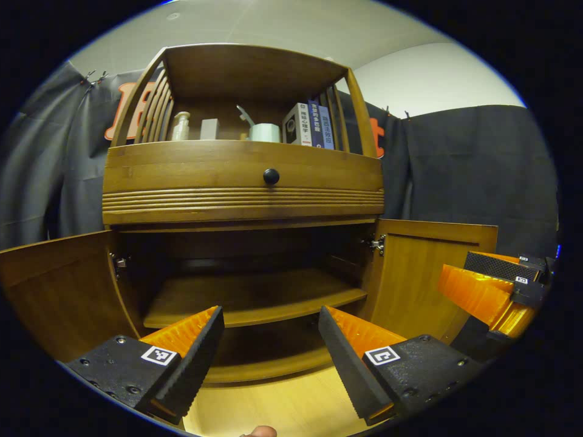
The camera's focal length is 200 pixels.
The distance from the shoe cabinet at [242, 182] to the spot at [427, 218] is 85.3 centimeters.
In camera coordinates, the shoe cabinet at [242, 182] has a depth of 26.2 centimeters.
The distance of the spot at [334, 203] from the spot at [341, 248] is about 25.0 centimeters.
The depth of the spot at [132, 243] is 28.4 centimeters.
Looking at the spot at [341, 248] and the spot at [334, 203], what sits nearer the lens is the spot at [334, 203].
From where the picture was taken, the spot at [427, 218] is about 74.4 centimeters away.
